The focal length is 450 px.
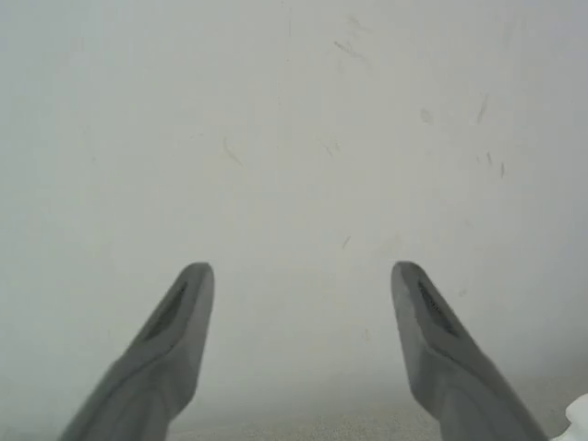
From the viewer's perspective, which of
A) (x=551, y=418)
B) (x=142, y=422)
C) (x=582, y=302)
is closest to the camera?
(x=142, y=422)

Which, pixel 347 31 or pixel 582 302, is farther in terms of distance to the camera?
pixel 582 302

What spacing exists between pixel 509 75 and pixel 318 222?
234 millimetres

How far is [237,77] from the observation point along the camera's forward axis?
0.396 meters

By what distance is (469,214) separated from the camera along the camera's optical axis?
0.476 meters

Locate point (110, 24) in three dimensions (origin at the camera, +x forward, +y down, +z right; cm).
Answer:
(37.2, -16.0, -15.0)

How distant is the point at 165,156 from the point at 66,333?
229mm

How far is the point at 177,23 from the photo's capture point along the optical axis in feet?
1.232

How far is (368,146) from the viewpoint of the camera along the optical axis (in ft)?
1.419

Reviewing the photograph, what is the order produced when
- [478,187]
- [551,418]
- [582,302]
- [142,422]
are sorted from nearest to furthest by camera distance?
[142,422], [551,418], [478,187], [582,302]

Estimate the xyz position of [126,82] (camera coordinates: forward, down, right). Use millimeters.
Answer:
(390, -117, -142)

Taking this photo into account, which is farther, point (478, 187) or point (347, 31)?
point (478, 187)

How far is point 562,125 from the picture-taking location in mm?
448

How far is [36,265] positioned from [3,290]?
0.047 metres

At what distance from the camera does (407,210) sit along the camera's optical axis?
18.31 inches

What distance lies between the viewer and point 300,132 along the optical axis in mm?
420

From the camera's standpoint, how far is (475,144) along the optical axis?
445 millimetres

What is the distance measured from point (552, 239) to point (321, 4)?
36.2cm

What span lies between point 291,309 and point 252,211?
0.124 metres

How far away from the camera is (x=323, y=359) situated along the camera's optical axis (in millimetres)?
531

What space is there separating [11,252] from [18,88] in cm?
16.0

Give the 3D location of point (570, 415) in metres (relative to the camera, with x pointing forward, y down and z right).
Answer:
(0.368, 0.165, 0.232)
